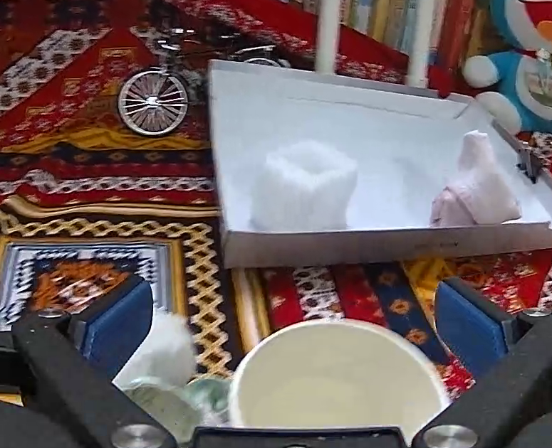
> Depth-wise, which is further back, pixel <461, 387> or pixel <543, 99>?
pixel <543, 99>
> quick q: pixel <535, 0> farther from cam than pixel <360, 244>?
Yes
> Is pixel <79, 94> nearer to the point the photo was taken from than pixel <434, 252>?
No
